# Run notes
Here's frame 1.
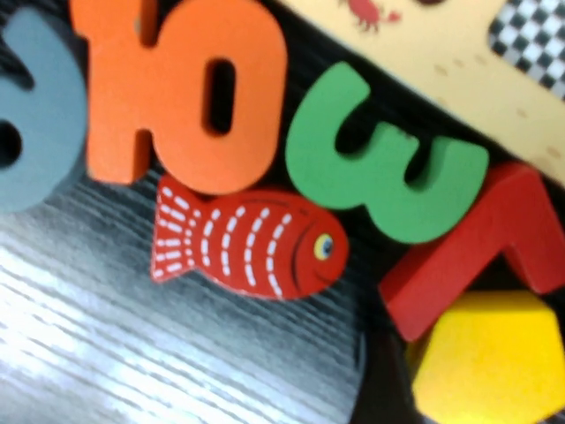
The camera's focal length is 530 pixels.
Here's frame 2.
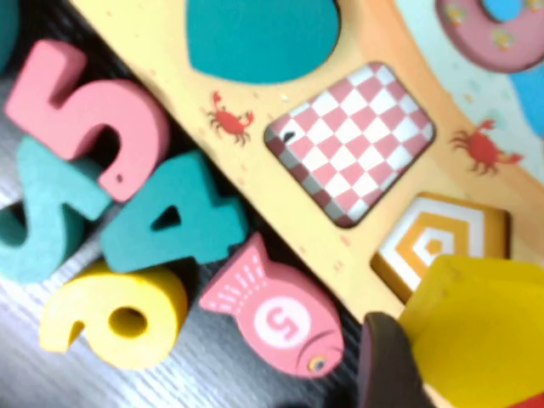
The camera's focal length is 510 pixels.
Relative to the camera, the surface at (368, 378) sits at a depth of 85 millimeters.
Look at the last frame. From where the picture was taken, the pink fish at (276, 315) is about 142 millimeters away.
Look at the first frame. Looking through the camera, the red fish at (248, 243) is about 110 millimeters away.
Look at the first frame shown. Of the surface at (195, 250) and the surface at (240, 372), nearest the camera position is the surface at (195, 250).
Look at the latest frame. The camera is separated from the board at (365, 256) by 141 millimeters.
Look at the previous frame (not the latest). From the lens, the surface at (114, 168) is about 107 millimeters away.
